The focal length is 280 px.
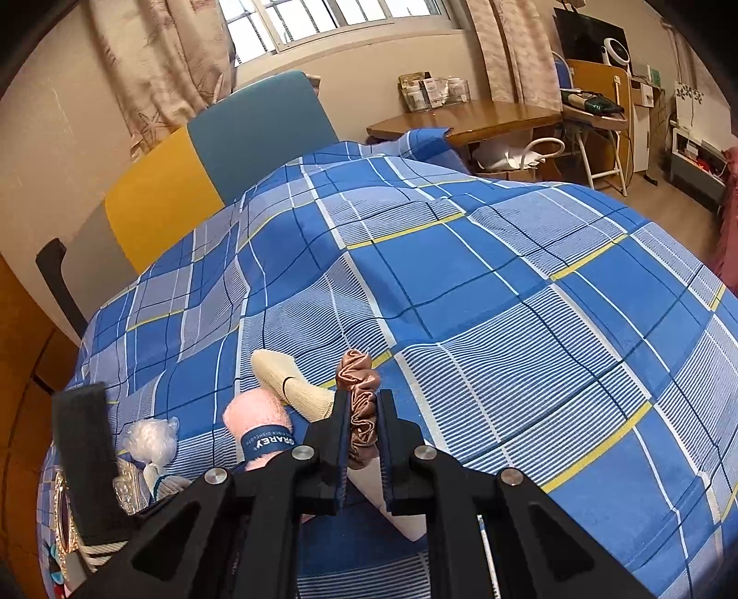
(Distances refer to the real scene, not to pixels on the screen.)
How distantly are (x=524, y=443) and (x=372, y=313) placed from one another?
0.618ft

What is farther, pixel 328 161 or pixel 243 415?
pixel 328 161

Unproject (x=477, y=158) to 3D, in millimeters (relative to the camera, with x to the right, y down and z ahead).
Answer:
(359, -509, 725)

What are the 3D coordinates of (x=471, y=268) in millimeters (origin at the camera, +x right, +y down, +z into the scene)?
(118, -58, 286)

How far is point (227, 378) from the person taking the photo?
30.3 cm

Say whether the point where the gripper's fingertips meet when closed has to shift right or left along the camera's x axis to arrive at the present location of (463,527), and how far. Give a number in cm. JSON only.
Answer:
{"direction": "right", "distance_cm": 2.0}

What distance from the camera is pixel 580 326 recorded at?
20.0 centimetres

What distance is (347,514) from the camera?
173 millimetres

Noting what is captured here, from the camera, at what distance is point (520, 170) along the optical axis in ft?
2.106

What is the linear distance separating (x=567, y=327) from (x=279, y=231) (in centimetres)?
39.6

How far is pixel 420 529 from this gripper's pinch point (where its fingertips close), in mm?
106

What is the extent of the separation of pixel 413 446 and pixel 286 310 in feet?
0.971

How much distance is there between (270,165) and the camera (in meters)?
0.680

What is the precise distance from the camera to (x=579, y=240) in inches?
10.19

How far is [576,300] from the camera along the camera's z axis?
21.6 centimetres

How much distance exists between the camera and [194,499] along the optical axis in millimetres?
49

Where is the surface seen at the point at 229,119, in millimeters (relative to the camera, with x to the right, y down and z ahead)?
(-382, -580, 589)

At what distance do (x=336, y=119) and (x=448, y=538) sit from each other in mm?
1195

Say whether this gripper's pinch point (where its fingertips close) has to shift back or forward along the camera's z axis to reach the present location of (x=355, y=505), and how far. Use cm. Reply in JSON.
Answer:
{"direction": "forward", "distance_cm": 4.7}

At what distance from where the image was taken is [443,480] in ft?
0.198

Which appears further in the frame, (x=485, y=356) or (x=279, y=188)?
(x=279, y=188)

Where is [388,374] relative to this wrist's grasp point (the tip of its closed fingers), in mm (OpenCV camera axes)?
(21, 9, 111)

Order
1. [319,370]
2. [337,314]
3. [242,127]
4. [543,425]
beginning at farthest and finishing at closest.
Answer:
[242,127] → [337,314] → [319,370] → [543,425]

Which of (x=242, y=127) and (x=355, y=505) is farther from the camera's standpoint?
(x=242, y=127)

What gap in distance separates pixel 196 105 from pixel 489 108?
3.363 feet

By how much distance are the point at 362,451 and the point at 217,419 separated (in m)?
0.229

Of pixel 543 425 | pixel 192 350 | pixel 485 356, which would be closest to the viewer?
pixel 543 425
